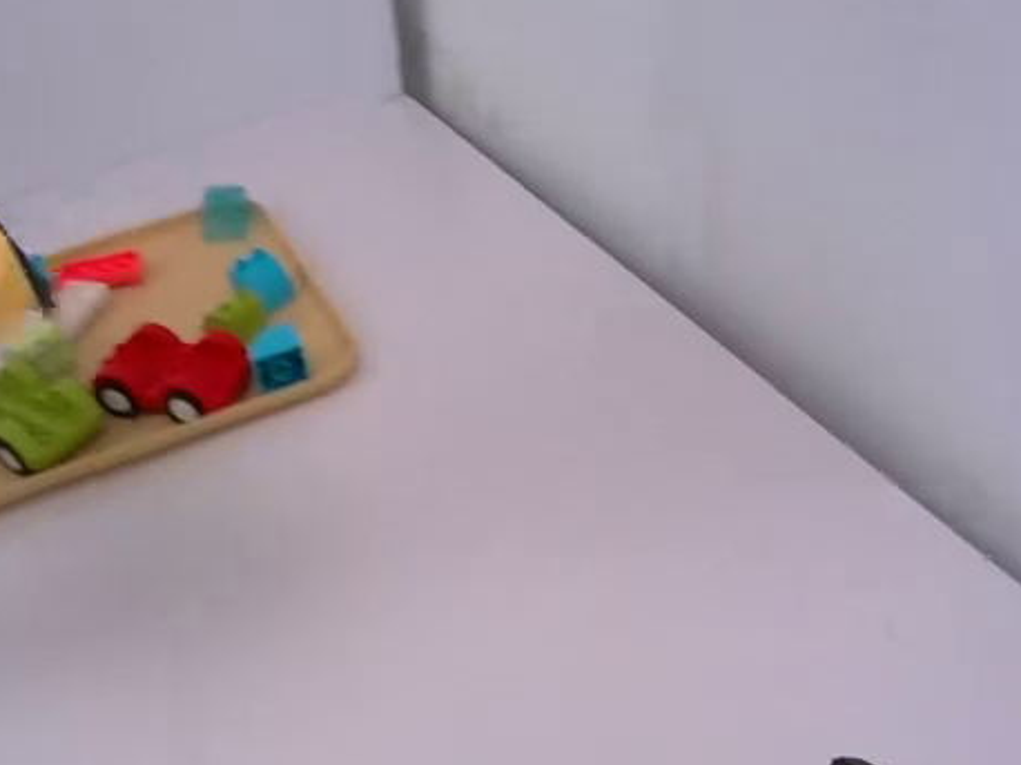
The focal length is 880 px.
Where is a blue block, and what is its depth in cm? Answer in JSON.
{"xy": [259, 275], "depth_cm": 58.9}
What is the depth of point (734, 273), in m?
0.522
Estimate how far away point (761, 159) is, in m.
0.469
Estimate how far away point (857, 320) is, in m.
0.446
